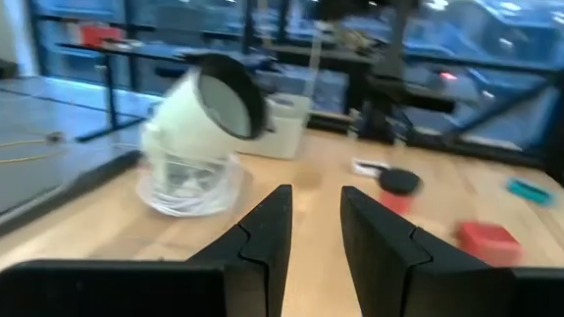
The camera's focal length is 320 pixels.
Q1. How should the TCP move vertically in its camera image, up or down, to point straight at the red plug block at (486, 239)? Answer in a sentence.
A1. To line up on the red plug block at (486, 239), the camera view shows the gripper should go down.

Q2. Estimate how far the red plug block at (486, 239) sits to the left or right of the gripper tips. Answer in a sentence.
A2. With respect to the gripper tips, the lateral displacement of the red plug block at (486, 239) is 22.3 cm to the right.

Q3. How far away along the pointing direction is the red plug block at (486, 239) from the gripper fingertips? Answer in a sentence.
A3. The approach depth from the fingertips to the red plug block at (486, 239) is about 21.0 cm.

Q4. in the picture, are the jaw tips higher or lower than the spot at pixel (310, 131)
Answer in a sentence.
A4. The jaw tips are lower in the picture.

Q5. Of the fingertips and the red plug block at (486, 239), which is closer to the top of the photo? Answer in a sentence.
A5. The fingertips are closer to the top edge than the red plug block at (486, 239).

